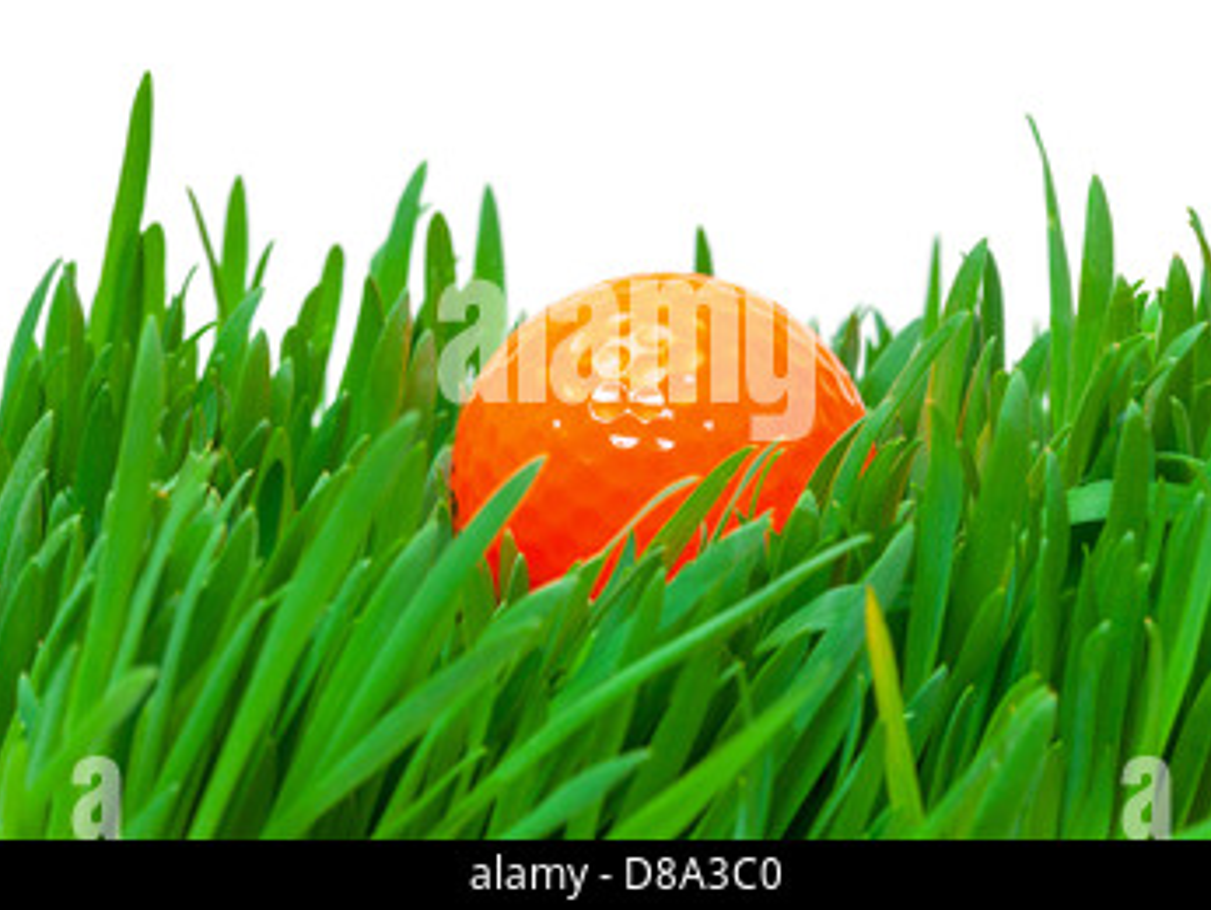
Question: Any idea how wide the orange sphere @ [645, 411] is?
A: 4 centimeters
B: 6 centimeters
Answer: A

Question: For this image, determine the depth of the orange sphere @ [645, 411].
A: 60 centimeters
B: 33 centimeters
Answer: B

